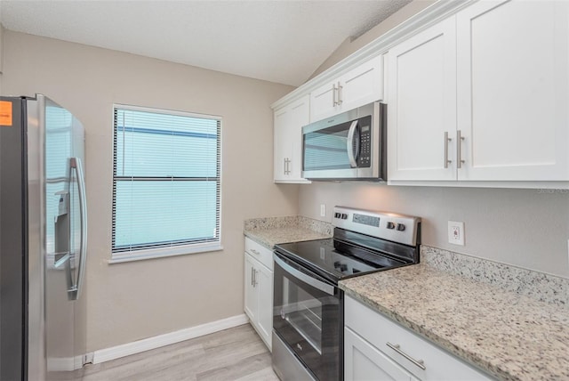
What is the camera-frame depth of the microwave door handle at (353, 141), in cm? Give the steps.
Edges: (353, 120), (353, 167)
True size parallel to the image plane ≈ 28.1 cm
Size in pixels = 167 − 120 = 47 px
Focal length ≈ 260 px
Depth = focal length × true size ÷ size in pixels = 260 × 28.1 ÷ 47 = 155.4 cm
